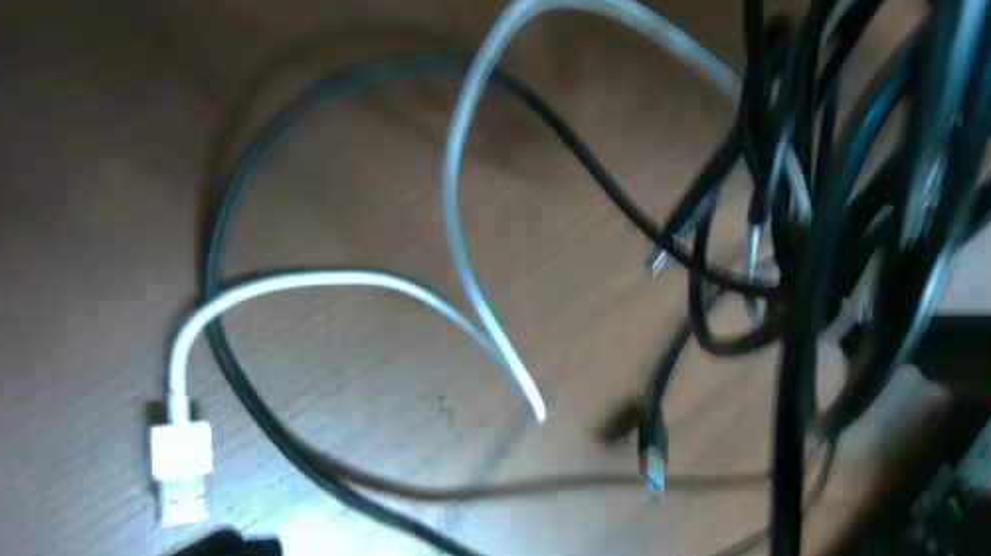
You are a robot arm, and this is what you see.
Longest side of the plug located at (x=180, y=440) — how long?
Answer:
approx. 2.9 cm
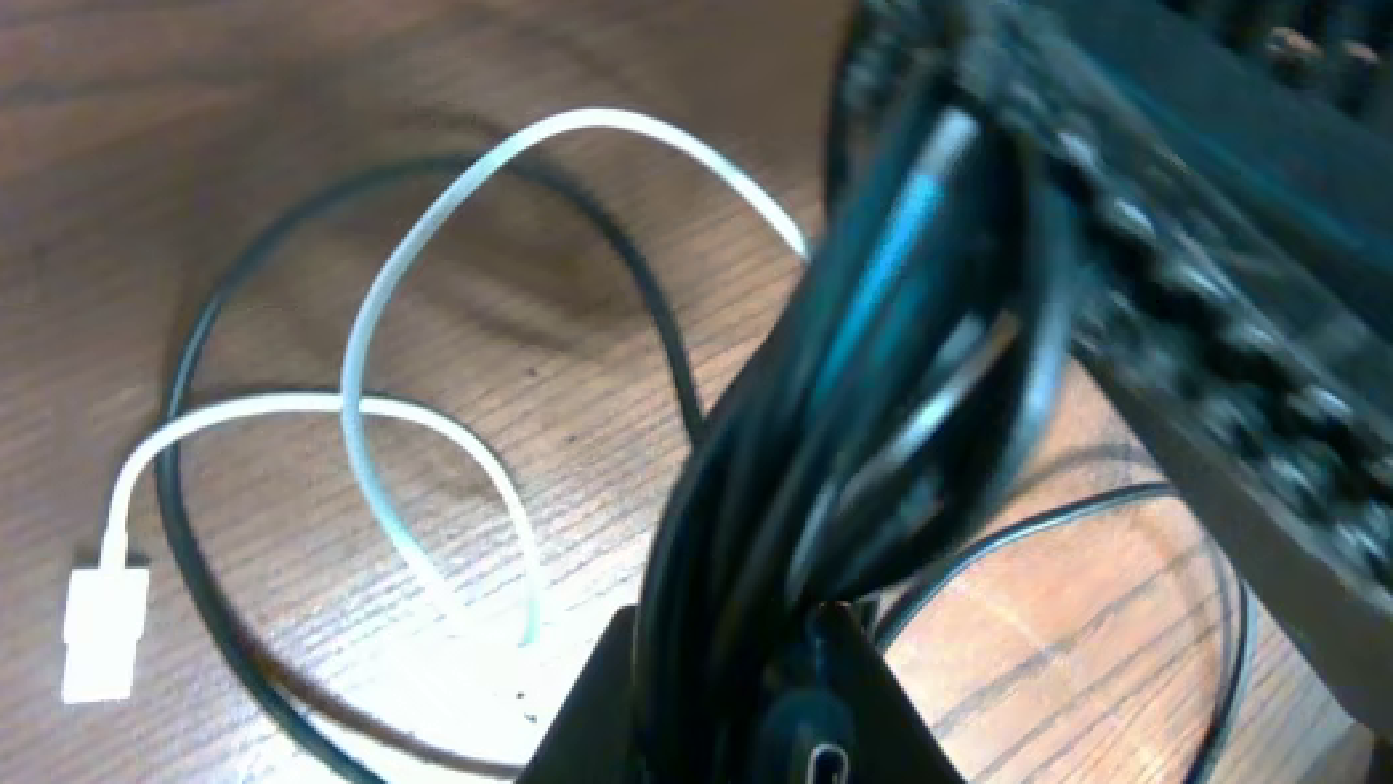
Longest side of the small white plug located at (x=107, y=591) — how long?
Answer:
approx. 2.8 cm
